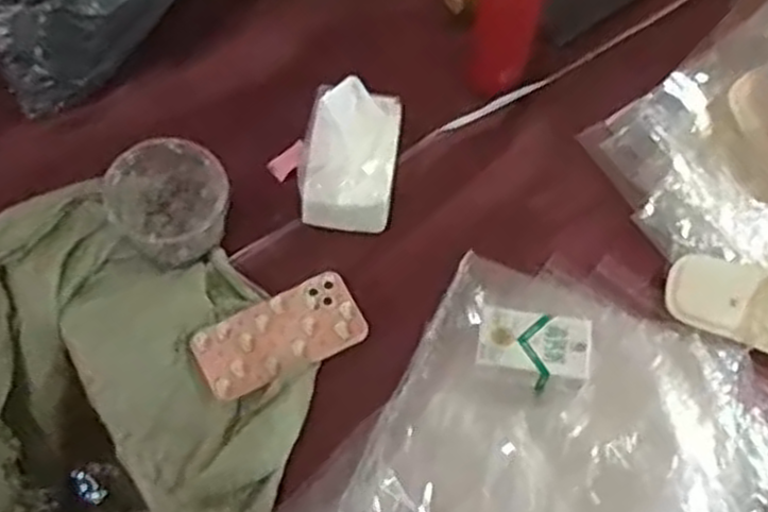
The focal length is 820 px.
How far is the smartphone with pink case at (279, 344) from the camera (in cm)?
81.4
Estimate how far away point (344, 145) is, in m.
0.795
